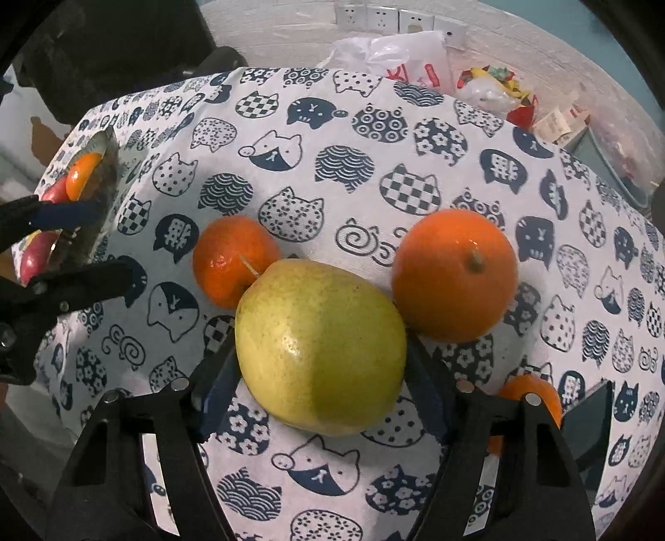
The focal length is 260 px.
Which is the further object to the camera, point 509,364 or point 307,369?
point 509,364

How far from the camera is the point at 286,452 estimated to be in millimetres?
118

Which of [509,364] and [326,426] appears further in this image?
[509,364]

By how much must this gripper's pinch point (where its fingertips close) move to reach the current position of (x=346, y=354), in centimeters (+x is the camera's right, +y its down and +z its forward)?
(0.6, -1.1, -5.4)

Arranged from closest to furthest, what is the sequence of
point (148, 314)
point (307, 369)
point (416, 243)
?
point (307, 369)
point (416, 243)
point (148, 314)

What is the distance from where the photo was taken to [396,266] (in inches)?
4.47

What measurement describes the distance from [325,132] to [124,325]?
205 millimetres

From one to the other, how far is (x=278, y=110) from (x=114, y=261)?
0.17 metres

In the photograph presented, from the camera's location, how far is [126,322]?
14.3 centimetres

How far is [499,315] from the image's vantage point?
90mm

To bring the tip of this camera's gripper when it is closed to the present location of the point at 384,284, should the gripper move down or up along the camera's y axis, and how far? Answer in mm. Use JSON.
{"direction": "up", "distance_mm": 28}

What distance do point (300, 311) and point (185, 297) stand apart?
108mm

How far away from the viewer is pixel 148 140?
8.95 inches

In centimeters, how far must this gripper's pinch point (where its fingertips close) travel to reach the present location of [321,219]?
7.3

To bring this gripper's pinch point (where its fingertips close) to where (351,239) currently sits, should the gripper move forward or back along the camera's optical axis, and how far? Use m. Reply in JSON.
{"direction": "forward", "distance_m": 0.023}

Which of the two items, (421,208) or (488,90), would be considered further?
(488,90)

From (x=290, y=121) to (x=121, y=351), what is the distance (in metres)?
0.22

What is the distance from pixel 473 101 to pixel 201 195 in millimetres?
479

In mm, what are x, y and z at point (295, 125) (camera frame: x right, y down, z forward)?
(-20, -111, 176)

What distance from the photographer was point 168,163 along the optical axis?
17.0 cm

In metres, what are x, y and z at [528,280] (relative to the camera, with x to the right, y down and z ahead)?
(0.134, 0.007, 0.126)

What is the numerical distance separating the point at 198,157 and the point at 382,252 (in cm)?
15.7

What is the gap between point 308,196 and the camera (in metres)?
0.16

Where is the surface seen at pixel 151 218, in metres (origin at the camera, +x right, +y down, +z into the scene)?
(-0.128, -0.039, 0.161)

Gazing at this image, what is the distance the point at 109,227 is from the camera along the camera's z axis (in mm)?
168

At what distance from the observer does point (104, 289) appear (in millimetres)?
84

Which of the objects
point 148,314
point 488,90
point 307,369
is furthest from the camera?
point 488,90
